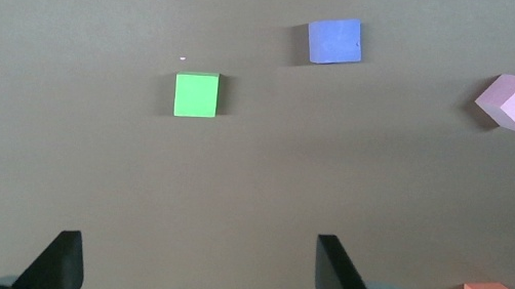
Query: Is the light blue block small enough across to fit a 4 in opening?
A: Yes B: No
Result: A
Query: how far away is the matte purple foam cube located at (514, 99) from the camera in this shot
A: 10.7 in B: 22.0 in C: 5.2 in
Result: B
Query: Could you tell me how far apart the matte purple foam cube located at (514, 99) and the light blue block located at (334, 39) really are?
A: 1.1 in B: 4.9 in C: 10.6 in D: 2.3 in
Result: C
